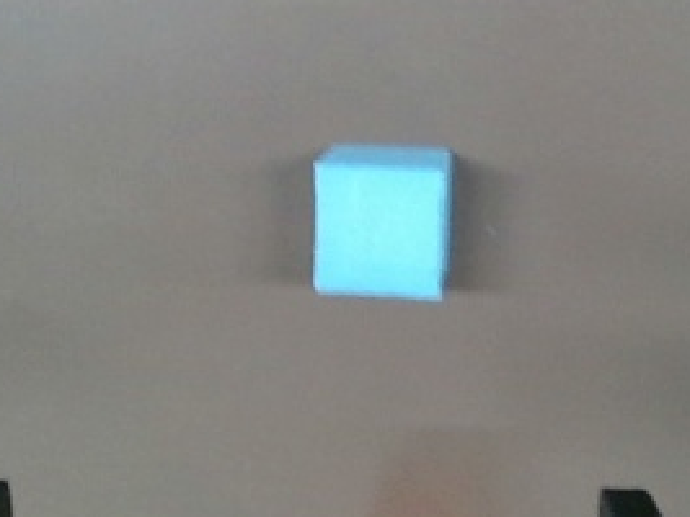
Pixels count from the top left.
Q: Roughly how far is the spot at pixel <523, 76> from the spot at pixel <580, 308> in the actual scene?
A: 12.4 cm
Q: Can you tell how far the spot at pixel <275, 37> is from the camera?
A: 50.5 cm
Q: Where along the depth axis is the spot at pixel <427, 81>, counting from the camera?
A: 49.9 cm
Q: Give me the depth of the spot at pixel <523, 76>.
A: 49.1 cm
Q: Guess how far the spot at pixel <3, 71> is from the lens.
A: 53.1 cm
Q: At what distance from the camera does the spot at pixel <282, 373> appear?
A: 55.3 cm
